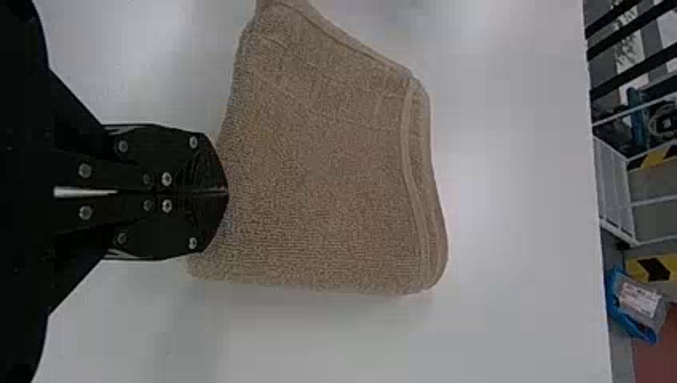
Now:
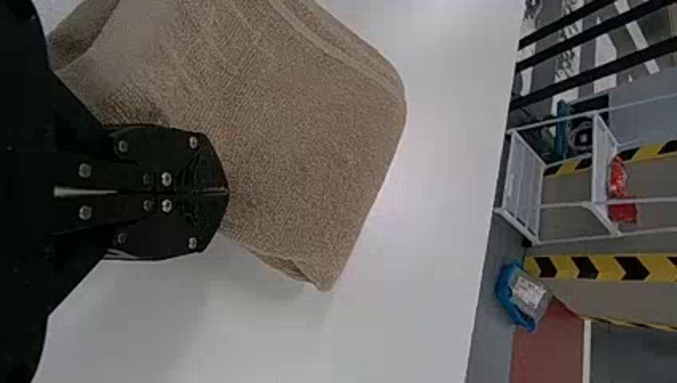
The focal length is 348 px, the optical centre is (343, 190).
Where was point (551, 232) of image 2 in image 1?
[650, 230]
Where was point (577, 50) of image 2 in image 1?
[637, 33]
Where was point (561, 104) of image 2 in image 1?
[631, 92]
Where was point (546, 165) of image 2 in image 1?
[628, 159]
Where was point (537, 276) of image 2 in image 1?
[646, 281]
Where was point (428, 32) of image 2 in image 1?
[507, 79]
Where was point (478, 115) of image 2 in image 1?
[565, 140]
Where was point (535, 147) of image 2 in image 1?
[611, 142]
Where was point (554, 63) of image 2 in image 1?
[613, 51]
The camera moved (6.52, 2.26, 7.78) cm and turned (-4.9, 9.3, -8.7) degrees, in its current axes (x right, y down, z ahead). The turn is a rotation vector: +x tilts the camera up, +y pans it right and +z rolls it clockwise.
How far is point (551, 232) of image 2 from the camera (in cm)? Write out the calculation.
Match in image 1: (650, 230)
Lens distortion: small
With the camera's turn undone = (650, 230) rotated by (4.9, -9.3, 8.7) degrees = (553, 234)
Parallax in x = 553 − 551 = 2 px, too small to triangulate
Estimated depth ≈ 194.3 cm
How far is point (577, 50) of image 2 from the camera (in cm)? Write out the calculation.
Match in image 1: (637, 33)
Lens distortion: small
With the camera's turn undone = (637, 33) rotated by (4.9, -9.3, 8.7) degrees = (579, 56)
Parallax in y = 56 − 50 = 6 px, too small to triangulate
Estimated depth ≈ 315.8 cm
